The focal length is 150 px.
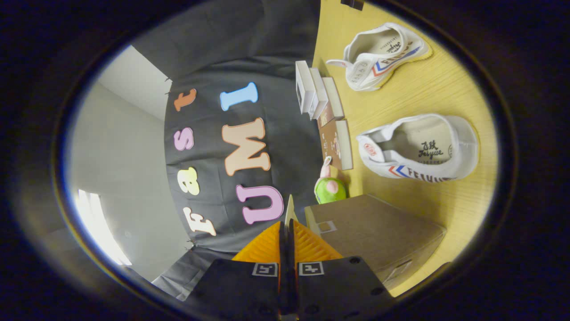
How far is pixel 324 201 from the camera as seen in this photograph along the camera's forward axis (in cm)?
49.5

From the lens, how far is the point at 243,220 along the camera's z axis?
96.8cm

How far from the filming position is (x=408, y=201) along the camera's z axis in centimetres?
18.8

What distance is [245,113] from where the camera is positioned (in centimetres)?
90.1

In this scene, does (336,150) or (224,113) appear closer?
(336,150)

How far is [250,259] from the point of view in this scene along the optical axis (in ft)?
0.25

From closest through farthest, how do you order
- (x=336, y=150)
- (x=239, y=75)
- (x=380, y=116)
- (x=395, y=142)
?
(x=395, y=142), (x=380, y=116), (x=336, y=150), (x=239, y=75)

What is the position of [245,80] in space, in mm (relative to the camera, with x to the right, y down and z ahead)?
(-309, -710, 853)

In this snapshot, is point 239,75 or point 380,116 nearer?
point 380,116

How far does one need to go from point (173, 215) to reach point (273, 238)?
1.55 meters

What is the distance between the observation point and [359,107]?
1.054 ft

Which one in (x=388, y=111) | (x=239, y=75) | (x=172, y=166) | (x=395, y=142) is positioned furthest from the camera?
(x=172, y=166)

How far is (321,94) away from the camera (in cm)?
42.0

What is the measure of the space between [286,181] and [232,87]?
877mm

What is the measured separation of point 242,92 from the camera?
2.877ft

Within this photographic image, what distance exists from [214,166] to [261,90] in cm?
69.1

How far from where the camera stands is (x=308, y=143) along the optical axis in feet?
2.92

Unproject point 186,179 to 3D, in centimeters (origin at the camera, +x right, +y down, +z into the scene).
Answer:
(-83.2, 12.9, 98.1)

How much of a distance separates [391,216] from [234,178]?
0.93 metres

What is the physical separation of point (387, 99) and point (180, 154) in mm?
1329

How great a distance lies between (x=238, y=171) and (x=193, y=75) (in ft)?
3.74

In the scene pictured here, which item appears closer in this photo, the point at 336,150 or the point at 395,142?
the point at 395,142

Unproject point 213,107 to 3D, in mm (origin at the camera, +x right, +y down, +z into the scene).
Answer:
(-554, -499, 908)
